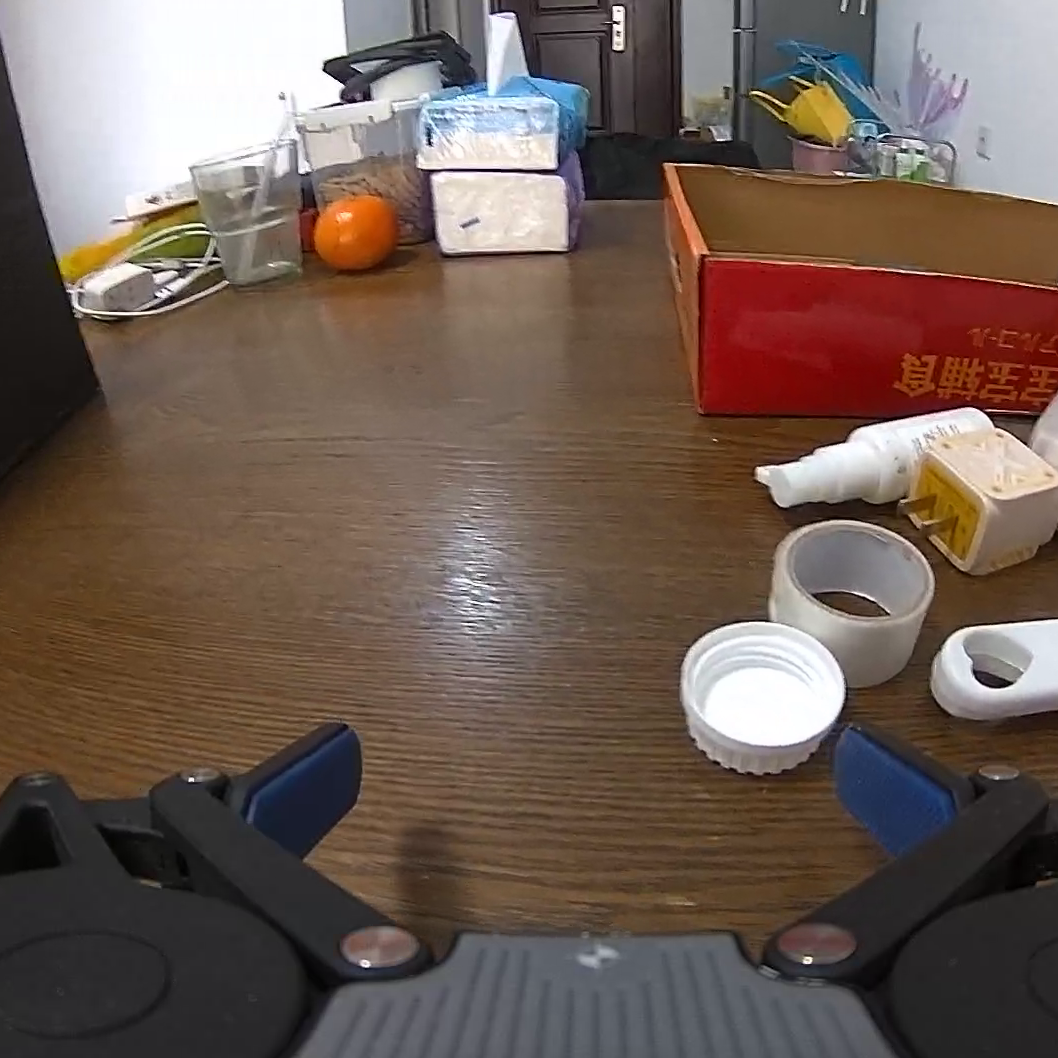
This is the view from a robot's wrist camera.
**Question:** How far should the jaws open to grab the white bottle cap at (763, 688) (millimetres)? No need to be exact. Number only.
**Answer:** 40

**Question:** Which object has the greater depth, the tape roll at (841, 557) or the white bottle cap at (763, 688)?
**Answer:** tape roll

